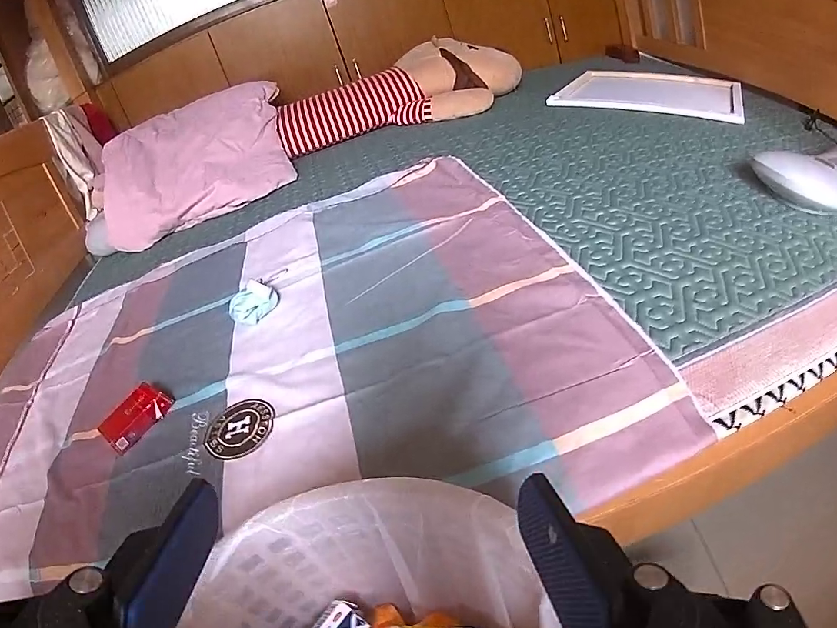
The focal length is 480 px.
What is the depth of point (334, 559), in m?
0.31
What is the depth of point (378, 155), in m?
1.01
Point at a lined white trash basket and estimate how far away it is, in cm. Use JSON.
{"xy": [379, 499], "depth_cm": 27.5}
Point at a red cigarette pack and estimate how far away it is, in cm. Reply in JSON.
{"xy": [135, 415], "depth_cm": 50.9}
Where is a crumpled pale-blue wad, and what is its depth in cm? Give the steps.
Position in the image: (254, 303)
Opposite edges: (234, 321), (270, 285)
Apparent size = √((270 - 234)² + (321 - 285)²) = 51 px
True size ≈ 6.7 cm
Distance = focal length · true size / apparent size = 480 · 6.7 / 51 = 63.1 cm
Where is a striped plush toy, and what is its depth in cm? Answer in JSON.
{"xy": [379, 99], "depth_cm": 112.5}
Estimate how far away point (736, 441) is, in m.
0.31
